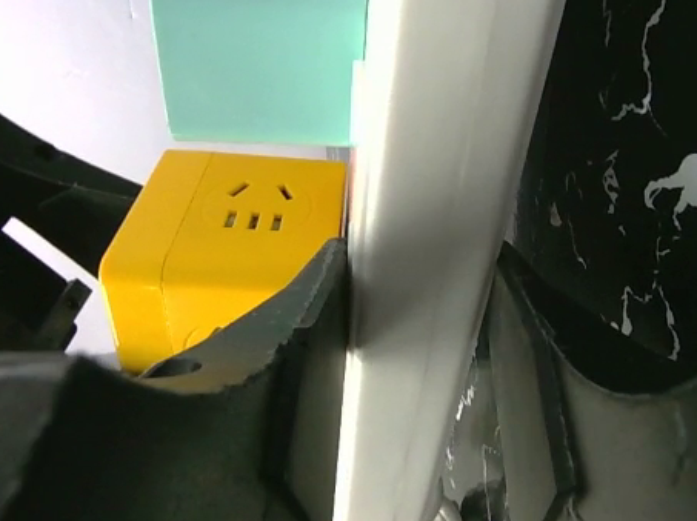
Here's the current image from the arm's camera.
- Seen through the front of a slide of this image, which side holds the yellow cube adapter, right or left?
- Left.
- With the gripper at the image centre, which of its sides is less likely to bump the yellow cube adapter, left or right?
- Right.
